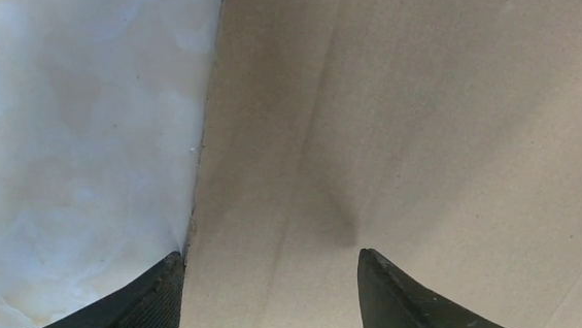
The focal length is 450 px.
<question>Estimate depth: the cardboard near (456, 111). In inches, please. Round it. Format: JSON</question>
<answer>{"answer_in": 5}</answer>
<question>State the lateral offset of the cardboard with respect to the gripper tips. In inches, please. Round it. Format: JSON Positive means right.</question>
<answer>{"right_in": 2}</answer>
